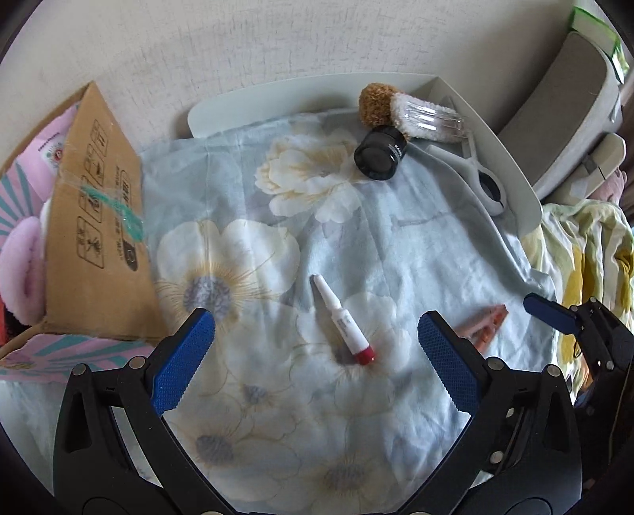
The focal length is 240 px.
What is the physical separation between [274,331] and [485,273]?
0.201 meters

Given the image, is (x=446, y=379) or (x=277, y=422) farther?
(x=277, y=422)

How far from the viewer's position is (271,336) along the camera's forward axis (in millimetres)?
169

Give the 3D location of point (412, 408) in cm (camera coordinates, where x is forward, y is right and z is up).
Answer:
(15.2, 7.5, -12.1)

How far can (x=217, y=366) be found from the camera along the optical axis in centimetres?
15.7

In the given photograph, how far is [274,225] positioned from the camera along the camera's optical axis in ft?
0.662

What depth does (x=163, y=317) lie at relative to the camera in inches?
6.50

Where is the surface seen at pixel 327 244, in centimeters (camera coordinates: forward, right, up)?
(19.9, 0.9, 0.7)

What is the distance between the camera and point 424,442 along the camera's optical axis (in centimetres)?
13.9

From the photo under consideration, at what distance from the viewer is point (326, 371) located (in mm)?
162

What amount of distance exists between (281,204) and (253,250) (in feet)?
0.157

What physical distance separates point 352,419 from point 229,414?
0.092 metres

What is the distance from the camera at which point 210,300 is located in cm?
17.5

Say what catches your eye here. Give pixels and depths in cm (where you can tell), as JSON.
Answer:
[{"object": "white brush", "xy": [430, 117]}, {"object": "red cap", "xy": [365, 356], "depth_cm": 15.9}, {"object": "brown puff", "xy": [375, 104]}, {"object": "black jar", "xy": [380, 153]}, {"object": "floral cloth", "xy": [301, 246], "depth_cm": 19.7}, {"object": "cardboard box", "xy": [91, 222]}]

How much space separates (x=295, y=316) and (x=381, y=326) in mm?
66

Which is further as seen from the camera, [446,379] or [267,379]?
[267,379]

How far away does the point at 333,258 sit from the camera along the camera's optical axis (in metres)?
0.195
